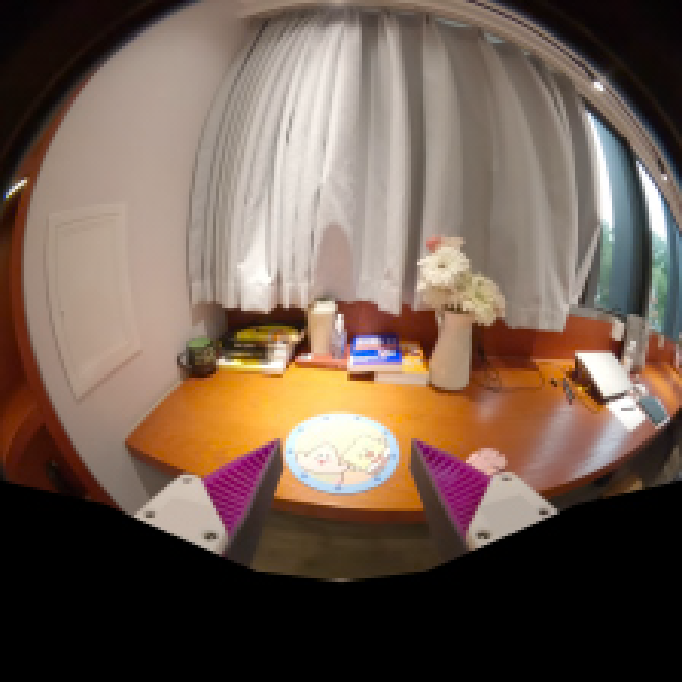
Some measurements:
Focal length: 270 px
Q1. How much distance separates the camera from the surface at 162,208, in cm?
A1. Roughly 50.8 cm.

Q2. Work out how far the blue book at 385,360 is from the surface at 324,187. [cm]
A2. Roughly 48.1 cm.

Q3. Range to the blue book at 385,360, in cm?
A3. Roughly 70.6 cm.

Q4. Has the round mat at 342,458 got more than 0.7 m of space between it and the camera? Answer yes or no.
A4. No.

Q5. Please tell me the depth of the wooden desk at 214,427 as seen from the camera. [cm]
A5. Roughly 51.4 cm.

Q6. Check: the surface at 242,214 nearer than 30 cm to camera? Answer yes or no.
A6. No.

